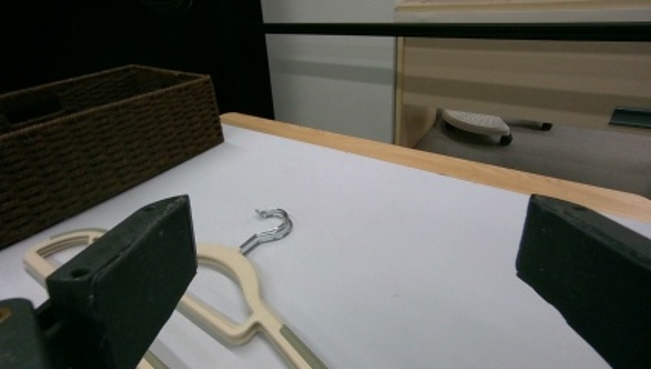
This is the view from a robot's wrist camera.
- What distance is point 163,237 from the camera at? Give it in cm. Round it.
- Roughly 8 cm.
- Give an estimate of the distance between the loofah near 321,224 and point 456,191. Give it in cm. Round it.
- No loofah in this image.
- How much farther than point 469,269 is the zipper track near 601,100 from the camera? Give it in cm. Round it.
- No zipper track in view.
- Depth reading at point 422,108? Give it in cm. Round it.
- Roughly 184 cm.
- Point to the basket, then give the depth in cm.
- 108,154, 45 cm
